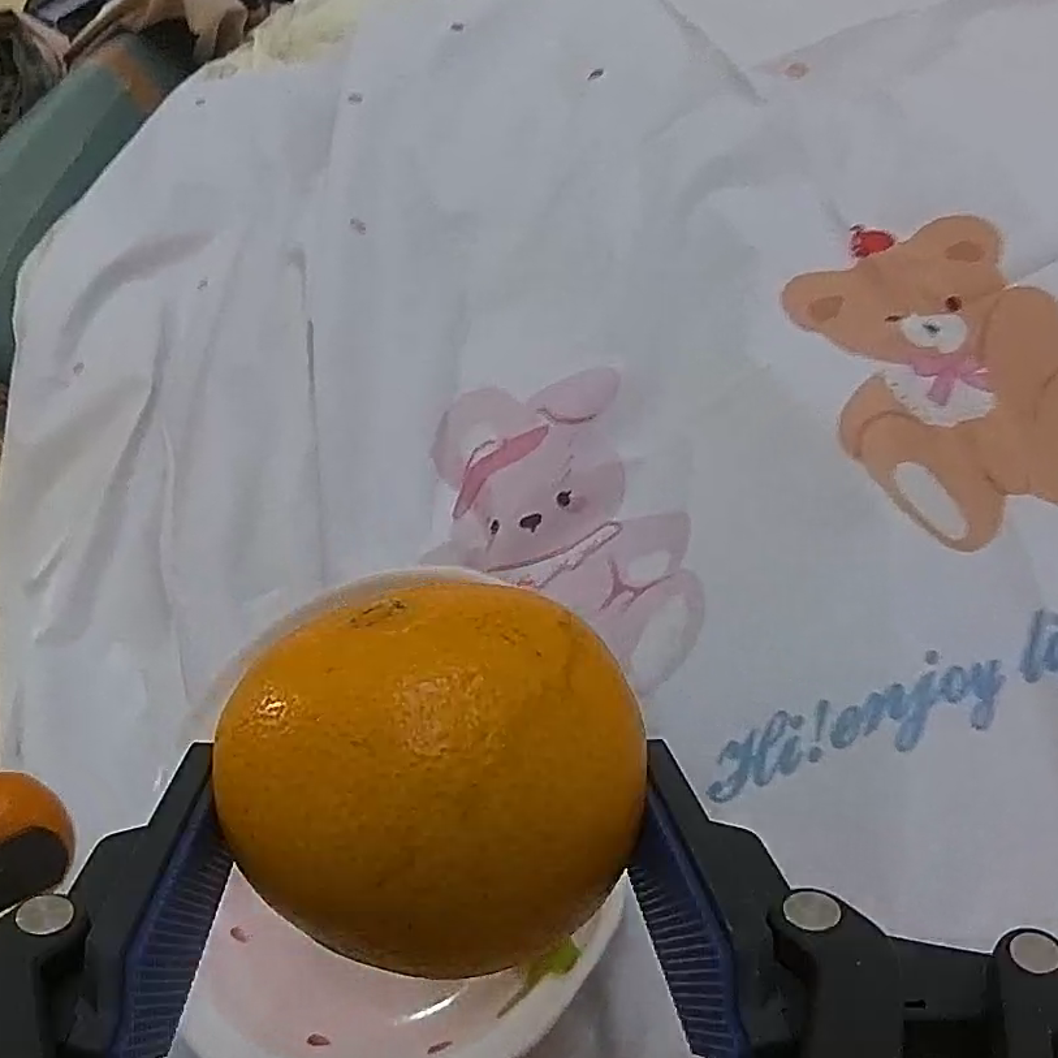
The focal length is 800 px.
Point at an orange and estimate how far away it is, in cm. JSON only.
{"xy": [434, 759], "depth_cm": 9.5}
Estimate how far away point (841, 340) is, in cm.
24.7
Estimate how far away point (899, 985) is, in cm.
6.2
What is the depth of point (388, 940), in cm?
9.6
